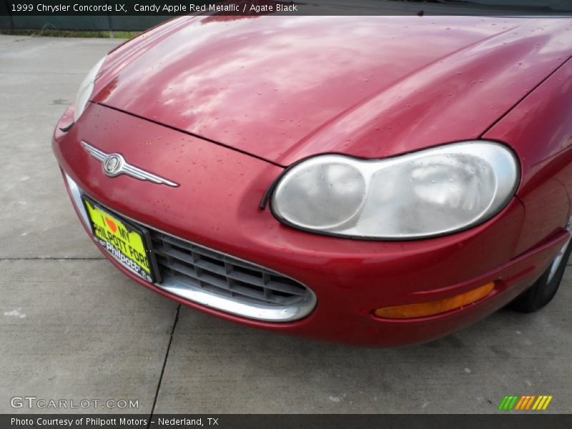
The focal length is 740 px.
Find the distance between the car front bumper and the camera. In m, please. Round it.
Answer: 1.5
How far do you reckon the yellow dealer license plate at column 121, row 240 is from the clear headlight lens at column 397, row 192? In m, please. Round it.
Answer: 0.7
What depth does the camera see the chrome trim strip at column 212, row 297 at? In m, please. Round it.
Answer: 1.8
